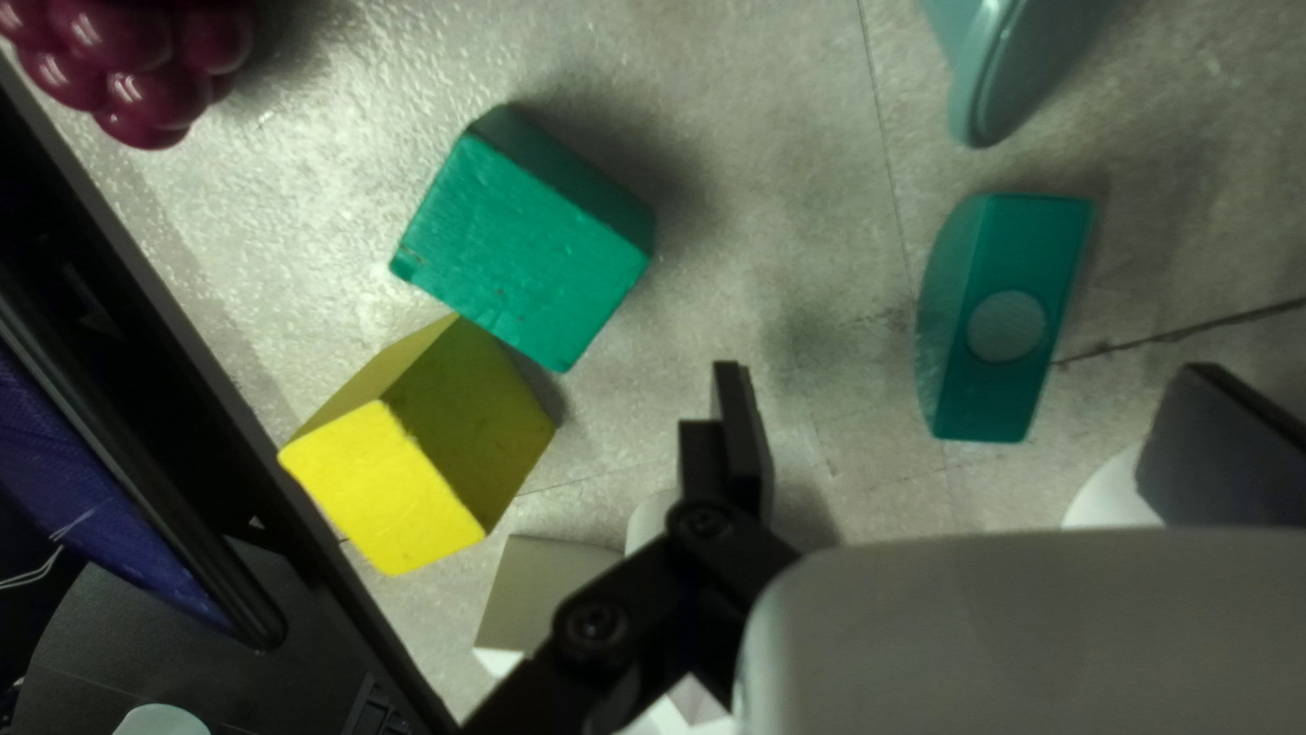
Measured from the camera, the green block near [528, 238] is 13.3 centimetres away.
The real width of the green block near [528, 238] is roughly 4.0 centimetres.
